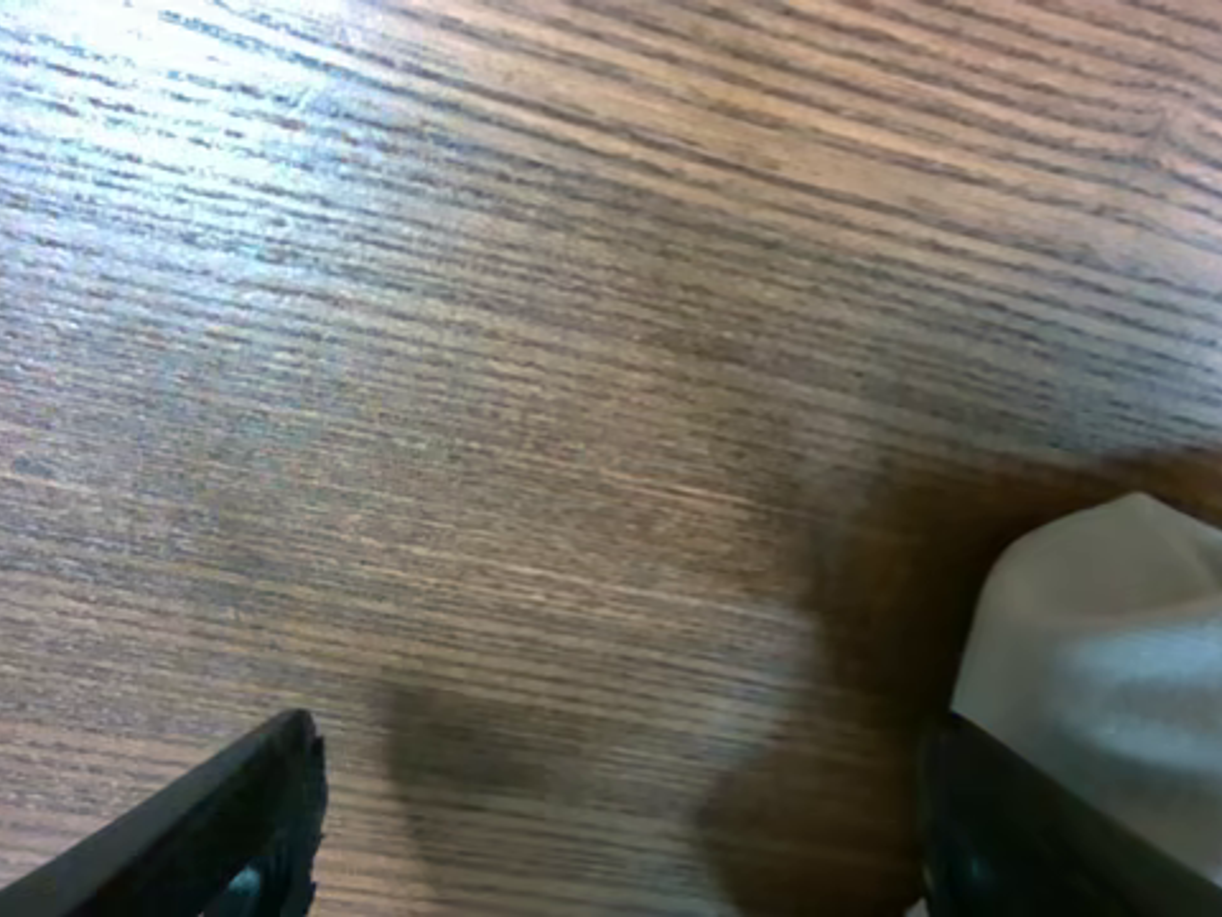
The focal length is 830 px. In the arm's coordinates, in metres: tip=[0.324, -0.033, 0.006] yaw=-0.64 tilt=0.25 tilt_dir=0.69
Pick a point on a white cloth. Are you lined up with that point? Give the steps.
White cloth: pixel (1200, 673)
Going straight down, the gripper lands at: (612, 677)
Error right in the picture ≈ 0.083 m
Error up in the picture ≈ 0.001 m
Picture right, in the arm's axes = (cos(yaw), sin(yaw)) = (cos(-0.64), sin(-0.64)) = (0.802, -0.597)
Picture up, in the arm's axes = (-sin(yaw), cos(yaw)) = (0.597, 0.802)
Move = error right * picture right + error up * picture up = 0.083 * (0.802, -0.597) + 0.001 * (0.597, 0.802) = (0.067, -0.049) m
New position = tip + move = (0.324, -0.033) + (0.067, -0.049) = (0.391, -0.082) m
Length of the move = sqrt(0.067^2 + (-0.049)^2) = 0.083 m
Lined up (within 0.02 m)? 0.083 >= 0.02, so no
